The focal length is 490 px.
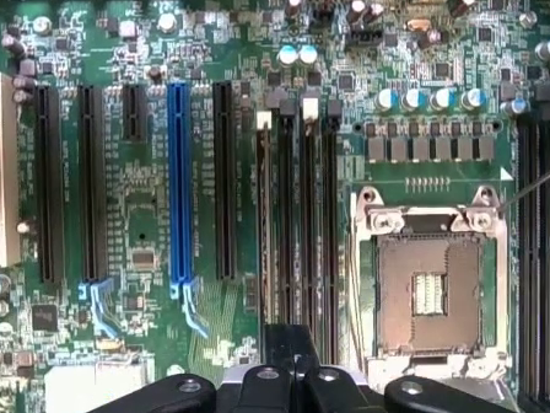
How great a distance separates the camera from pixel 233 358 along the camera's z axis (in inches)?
9.05

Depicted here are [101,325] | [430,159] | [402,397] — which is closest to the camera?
[402,397]

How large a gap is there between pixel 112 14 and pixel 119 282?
0.126 metres

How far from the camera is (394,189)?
23.2 centimetres

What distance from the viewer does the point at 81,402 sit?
8.74 inches

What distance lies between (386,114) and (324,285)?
0.085m

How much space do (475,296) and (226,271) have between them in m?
0.119

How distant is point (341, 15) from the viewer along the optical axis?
0.744 feet

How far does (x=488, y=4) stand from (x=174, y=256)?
189mm

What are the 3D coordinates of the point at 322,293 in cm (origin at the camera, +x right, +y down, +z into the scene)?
(2.2, 4.1, 22.9)

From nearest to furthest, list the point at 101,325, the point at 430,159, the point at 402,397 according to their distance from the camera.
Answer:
1. the point at 402,397
2. the point at 101,325
3. the point at 430,159

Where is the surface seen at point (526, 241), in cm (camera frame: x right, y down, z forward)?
(11.8, 1.6, 23.2)

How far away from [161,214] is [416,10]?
0.154 meters

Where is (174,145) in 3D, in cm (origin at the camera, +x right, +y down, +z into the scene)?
(-4.5, -2.7, 21.5)

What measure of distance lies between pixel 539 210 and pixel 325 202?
0.103 meters

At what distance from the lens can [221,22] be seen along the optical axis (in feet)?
0.735

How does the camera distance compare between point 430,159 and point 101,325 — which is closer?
point 101,325

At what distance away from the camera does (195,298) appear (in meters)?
0.227

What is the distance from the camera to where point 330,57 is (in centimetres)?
22.8

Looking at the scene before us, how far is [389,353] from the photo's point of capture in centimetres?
23.2

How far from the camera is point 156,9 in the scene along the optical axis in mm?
222

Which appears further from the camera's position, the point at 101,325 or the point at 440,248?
the point at 440,248

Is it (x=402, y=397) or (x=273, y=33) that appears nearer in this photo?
(x=402, y=397)
